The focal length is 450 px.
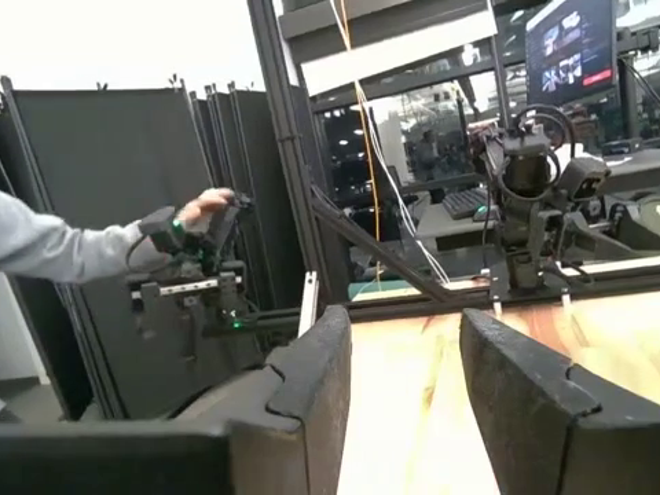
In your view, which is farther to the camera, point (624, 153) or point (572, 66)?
point (624, 153)

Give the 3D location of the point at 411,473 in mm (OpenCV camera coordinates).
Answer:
(73, 202, 389)

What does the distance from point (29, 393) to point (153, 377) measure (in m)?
1.302

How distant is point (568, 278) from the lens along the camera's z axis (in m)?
0.726

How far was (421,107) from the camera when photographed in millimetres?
3851

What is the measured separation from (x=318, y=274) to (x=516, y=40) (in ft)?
12.202

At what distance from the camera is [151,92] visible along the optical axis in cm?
266.0

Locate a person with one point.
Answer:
(4, 261)

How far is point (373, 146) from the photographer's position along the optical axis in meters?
3.759

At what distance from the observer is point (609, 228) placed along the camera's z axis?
536 millimetres

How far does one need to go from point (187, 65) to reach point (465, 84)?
224.0 centimetres

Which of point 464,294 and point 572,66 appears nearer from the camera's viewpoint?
point 464,294

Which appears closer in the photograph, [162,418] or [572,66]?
[572,66]

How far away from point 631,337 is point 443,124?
11.754 feet

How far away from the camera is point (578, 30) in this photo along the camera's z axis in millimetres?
1199

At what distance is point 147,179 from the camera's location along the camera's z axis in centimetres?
259.8

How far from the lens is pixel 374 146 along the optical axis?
3.767 metres

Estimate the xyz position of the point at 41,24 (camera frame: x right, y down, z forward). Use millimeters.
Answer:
(-1742, -1357, 2821)
